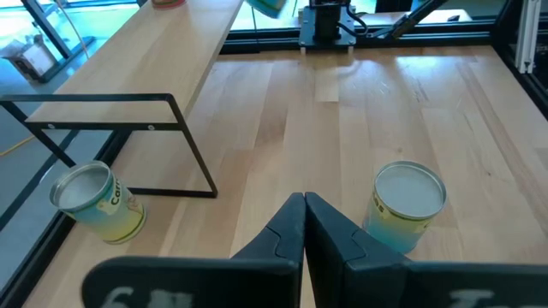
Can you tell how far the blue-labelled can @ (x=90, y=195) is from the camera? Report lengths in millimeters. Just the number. 323
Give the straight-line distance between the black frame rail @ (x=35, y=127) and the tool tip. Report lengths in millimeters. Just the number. 373
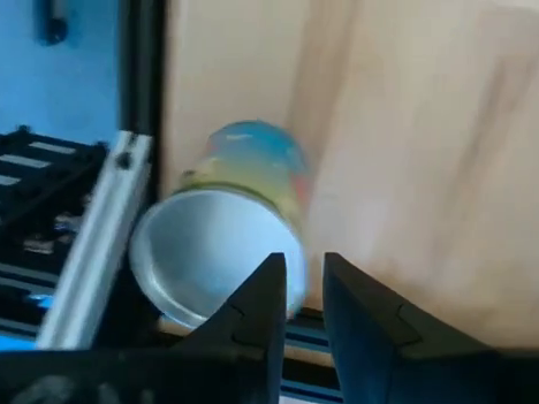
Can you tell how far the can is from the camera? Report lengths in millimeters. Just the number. 133
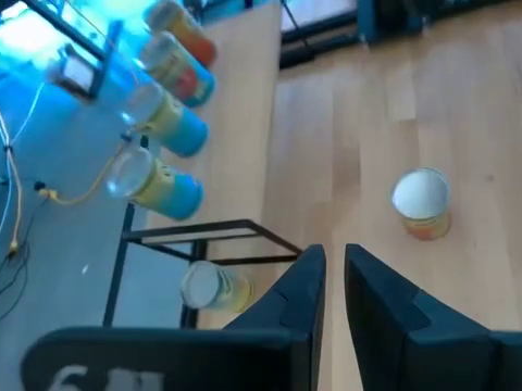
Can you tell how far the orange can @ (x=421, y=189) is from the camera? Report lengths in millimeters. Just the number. 419
